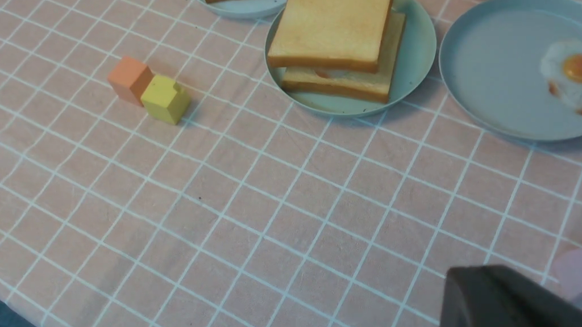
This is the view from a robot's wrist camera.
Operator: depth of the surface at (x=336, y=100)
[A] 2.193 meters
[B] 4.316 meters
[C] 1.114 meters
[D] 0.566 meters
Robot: D
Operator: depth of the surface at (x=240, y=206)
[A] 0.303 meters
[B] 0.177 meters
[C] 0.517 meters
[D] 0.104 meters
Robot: C
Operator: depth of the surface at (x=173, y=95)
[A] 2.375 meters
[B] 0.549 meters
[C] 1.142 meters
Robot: B
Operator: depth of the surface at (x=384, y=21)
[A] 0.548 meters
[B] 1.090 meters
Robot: A
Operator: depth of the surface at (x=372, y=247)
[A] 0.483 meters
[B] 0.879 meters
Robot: A
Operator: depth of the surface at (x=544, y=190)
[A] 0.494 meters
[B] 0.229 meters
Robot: A
